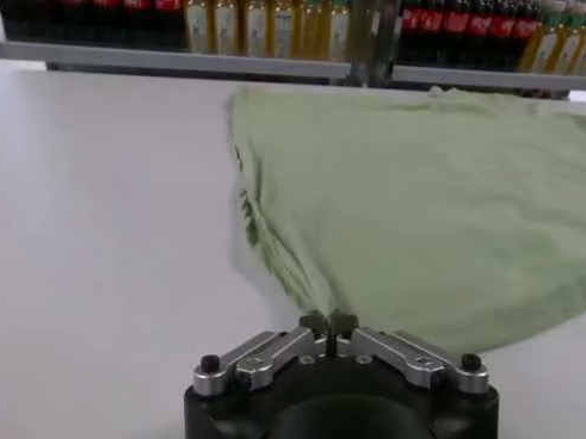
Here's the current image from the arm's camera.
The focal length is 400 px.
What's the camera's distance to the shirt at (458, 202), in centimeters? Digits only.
35.9
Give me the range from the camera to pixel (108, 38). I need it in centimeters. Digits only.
98.8
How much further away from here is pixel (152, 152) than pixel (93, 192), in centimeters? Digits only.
6.7
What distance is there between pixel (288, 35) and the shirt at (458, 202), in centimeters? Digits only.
82.7
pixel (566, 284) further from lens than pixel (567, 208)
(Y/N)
N
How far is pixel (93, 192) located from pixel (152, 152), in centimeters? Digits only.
8.5
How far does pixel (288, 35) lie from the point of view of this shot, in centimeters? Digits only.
102.5
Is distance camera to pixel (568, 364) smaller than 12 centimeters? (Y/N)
N
